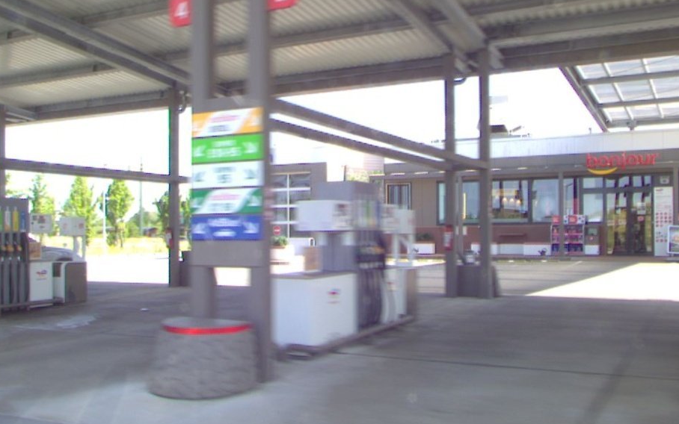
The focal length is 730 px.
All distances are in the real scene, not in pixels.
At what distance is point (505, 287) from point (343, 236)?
8.83 m

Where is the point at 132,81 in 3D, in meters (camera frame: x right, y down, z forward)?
(-5.36, -3.25, 18.85)

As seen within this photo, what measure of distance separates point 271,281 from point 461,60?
31.1 ft

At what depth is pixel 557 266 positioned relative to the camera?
23670 mm

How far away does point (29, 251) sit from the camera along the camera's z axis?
1305 centimetres

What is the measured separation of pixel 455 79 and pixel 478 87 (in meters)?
0.62

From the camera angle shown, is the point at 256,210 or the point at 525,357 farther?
the point at 525,357

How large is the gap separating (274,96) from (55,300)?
8.14m

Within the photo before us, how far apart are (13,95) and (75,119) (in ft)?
5.77

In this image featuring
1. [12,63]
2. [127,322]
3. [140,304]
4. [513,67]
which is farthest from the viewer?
[12,63]

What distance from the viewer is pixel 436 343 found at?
371 inches

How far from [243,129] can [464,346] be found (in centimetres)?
401

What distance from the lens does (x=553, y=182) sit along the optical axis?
28.2 metres

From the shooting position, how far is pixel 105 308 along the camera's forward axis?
13.5 m

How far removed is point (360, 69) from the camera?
17.1 metres

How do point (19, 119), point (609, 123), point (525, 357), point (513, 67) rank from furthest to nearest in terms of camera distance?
point (609, 123)
point (19, 119)
point (513, 67)
point (525, 357)

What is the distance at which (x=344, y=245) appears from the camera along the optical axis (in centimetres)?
934

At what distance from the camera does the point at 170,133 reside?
17682 millimetres

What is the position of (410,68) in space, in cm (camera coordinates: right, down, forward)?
(159, -311, 1656)

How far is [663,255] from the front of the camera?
85.9 feet

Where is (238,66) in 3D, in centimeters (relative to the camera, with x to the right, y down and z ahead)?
(-239, -330, 1736)

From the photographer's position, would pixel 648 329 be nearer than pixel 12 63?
Yes

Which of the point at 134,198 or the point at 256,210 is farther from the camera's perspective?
the point at 134,198
